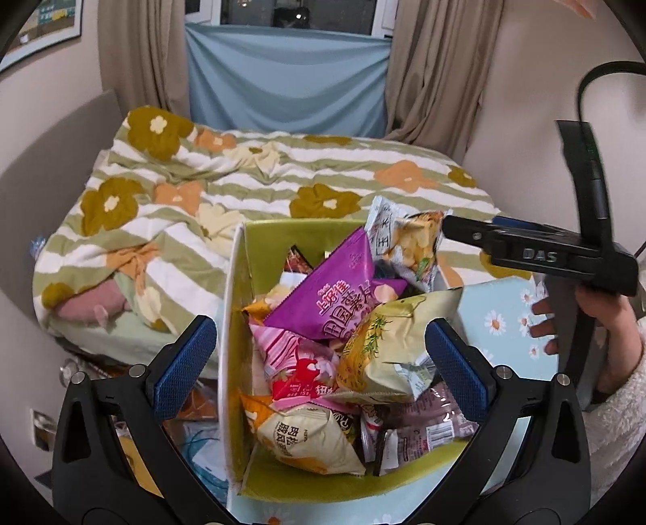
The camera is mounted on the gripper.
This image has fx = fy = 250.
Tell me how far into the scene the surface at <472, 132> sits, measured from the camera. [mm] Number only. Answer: 1277
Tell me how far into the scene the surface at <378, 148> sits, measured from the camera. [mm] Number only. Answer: 1127
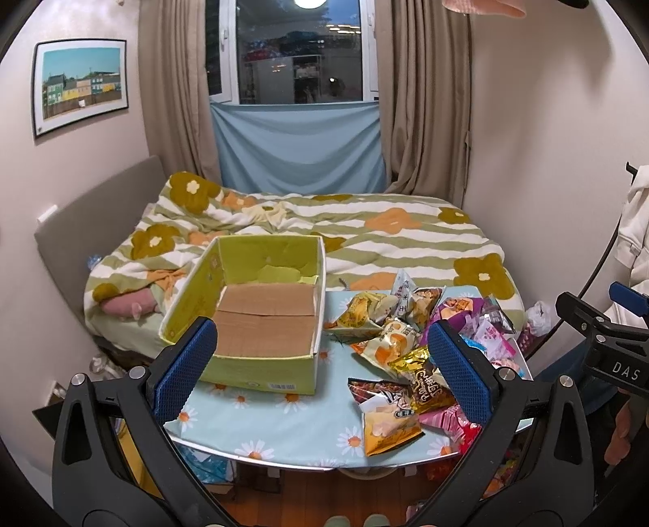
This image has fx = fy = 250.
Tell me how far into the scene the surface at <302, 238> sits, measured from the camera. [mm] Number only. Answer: 567
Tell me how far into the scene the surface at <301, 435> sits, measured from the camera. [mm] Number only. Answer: 308
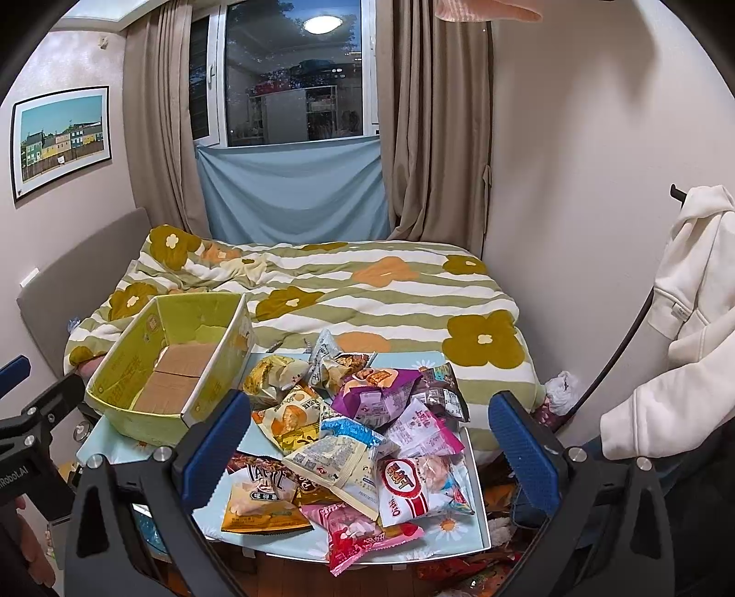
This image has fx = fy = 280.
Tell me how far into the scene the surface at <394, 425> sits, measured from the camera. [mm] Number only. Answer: 367
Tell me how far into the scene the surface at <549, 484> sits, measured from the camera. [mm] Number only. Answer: 59
